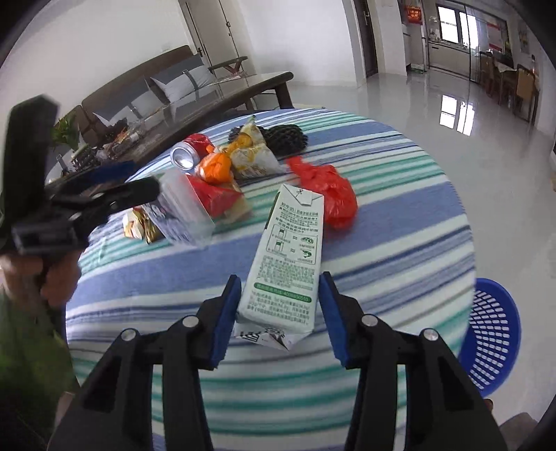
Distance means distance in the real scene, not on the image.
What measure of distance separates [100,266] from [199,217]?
224 mm

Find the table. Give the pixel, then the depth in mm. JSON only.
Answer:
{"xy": [399, 215], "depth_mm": 193}

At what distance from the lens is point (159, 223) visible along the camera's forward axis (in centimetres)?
21.2

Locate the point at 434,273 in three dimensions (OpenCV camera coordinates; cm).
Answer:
(13.6, 3.8, 14.4)

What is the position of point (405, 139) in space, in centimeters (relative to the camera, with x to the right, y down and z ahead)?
(21.6, -15.1, 28.3)

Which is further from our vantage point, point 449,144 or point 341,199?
point 449,144

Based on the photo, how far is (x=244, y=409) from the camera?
0.366 feet

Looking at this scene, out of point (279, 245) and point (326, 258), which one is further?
point (326, 258)

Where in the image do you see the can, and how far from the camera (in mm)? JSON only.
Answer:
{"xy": [184, 157], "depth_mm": 340}

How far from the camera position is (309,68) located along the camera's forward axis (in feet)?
6.681

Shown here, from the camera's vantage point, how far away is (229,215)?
0.758ft

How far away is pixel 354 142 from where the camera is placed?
0.301 m

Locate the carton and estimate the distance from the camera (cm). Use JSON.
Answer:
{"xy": [290, 256], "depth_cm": 12.9}

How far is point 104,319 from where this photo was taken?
18.9cm

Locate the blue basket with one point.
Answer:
(493, 333)

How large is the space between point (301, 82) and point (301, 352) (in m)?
2.926

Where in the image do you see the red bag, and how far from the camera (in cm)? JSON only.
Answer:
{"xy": [326, 189], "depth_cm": 19.6}

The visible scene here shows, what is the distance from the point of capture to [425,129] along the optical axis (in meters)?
1.137

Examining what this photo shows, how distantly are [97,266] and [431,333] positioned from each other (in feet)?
1.350

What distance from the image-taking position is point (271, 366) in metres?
0.133

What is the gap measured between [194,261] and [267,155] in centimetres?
16.1

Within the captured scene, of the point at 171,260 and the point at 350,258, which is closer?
the point at 350,258
